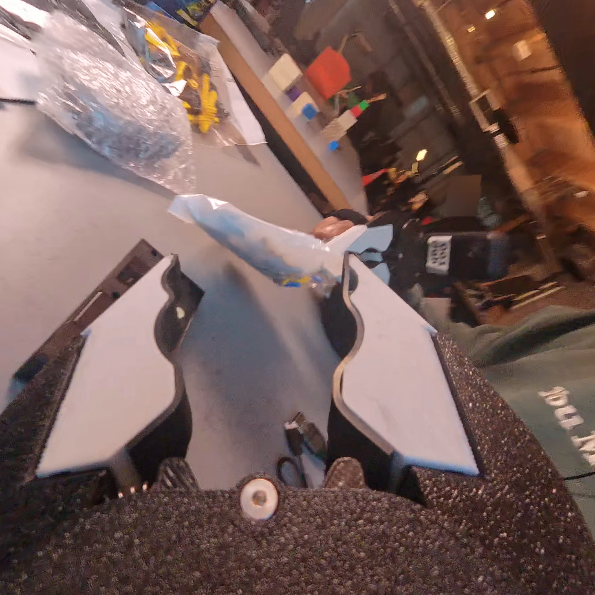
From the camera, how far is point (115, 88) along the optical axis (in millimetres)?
235

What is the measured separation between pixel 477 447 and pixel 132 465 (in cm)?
6.7

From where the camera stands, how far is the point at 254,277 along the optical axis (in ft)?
1.142

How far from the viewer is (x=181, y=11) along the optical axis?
472 millimetres

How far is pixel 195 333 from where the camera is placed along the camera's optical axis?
9.36 inches

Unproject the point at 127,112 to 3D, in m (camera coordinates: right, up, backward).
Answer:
(-0.135, 0.146, -0.242)

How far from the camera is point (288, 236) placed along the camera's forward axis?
20.8 cm

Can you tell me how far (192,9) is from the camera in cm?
47.9

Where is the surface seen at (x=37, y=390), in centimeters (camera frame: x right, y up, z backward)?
(-5.9, -2.1, -6.9)

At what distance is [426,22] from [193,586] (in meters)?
6.627

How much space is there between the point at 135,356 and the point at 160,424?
0.023 meters

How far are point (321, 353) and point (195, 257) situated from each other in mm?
188

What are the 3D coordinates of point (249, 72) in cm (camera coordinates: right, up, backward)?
(-9.1, 40.9, -58.1)

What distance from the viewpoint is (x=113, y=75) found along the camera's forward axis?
24.3 cm

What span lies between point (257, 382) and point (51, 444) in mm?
214

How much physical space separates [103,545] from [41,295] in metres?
0.161

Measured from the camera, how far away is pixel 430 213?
15.783ft

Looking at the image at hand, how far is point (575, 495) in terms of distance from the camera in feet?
0.758

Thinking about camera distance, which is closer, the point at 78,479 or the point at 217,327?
the point at 78,479
